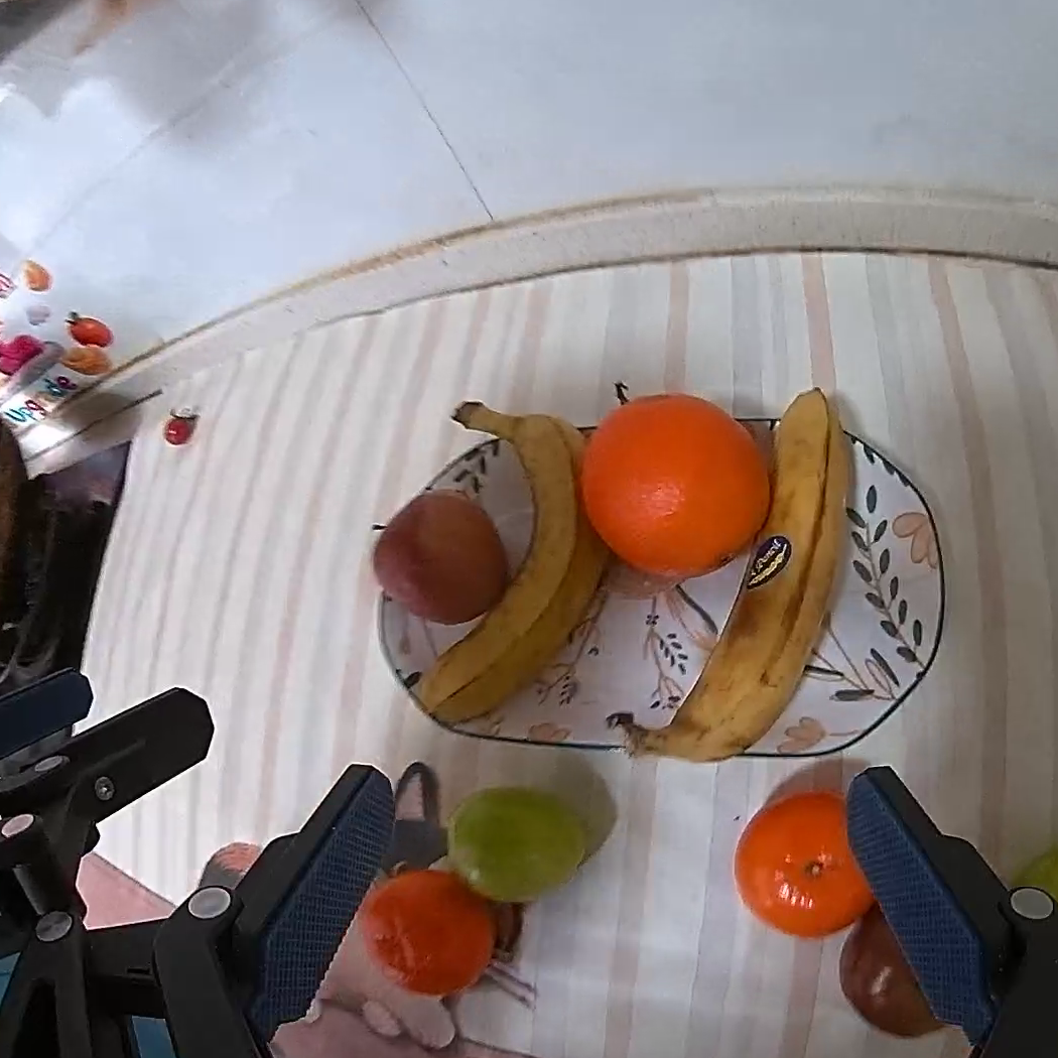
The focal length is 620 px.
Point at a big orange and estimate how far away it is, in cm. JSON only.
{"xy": [674, 475], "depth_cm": 23.7}
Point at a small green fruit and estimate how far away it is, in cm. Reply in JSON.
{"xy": [518, 843], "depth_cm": 24.9}
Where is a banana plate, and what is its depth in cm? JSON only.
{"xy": [641, 643], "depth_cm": 29.9}
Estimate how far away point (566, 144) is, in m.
0.293
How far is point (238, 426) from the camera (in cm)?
44.1
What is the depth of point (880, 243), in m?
0.328
